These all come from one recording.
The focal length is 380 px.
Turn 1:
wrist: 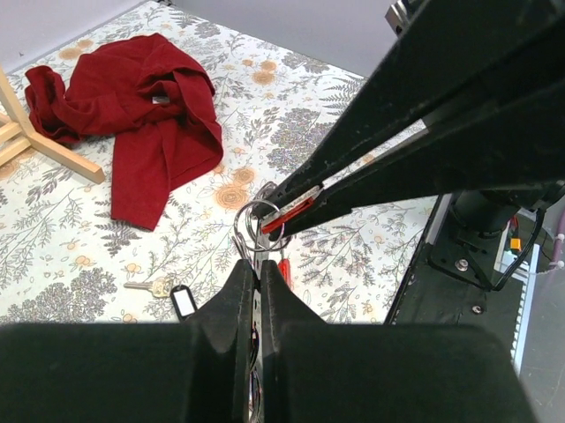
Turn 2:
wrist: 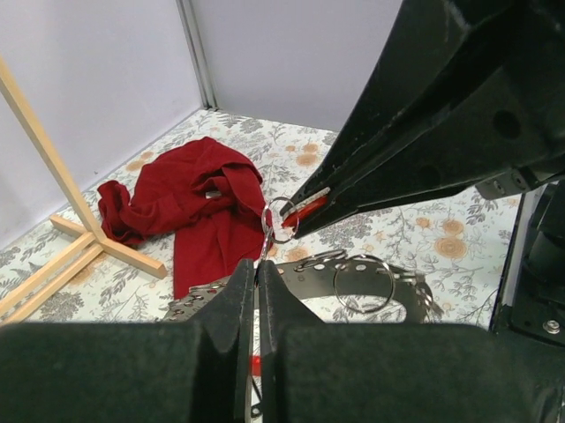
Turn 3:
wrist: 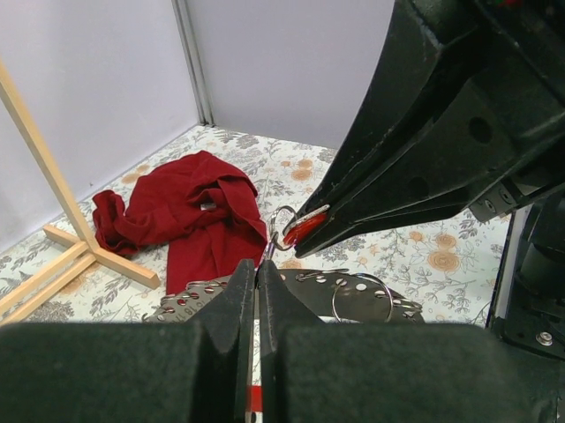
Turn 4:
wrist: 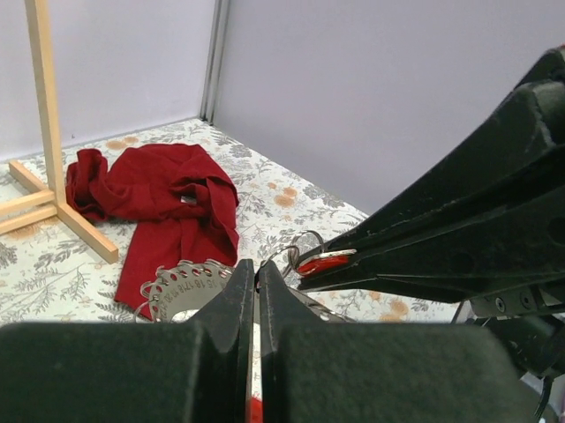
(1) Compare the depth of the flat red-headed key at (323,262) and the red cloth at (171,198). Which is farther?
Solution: the red cloth
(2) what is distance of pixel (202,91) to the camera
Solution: about 960 millimetres
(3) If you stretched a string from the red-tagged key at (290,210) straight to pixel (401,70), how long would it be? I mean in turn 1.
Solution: about 58 millimetres
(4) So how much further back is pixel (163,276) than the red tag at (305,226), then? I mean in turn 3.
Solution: about 376 millimetres
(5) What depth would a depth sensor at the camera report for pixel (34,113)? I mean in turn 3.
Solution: about 636 millimetres
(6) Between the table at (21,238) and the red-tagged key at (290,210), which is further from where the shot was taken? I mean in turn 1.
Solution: the table
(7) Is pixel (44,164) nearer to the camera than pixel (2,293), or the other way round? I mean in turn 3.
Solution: pixel (44,164)
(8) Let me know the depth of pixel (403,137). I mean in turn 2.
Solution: about 121 millimetres
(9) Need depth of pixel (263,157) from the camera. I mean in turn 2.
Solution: about 734 millimetres
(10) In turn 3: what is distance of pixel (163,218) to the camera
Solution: about 586 millimetres
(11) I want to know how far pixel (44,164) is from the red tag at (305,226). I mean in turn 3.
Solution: about 439 millimetres
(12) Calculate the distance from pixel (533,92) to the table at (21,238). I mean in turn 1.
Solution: about 503 millimetres
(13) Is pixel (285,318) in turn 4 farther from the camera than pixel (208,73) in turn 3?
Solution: nope
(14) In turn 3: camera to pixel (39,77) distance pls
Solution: about 629 millimetres
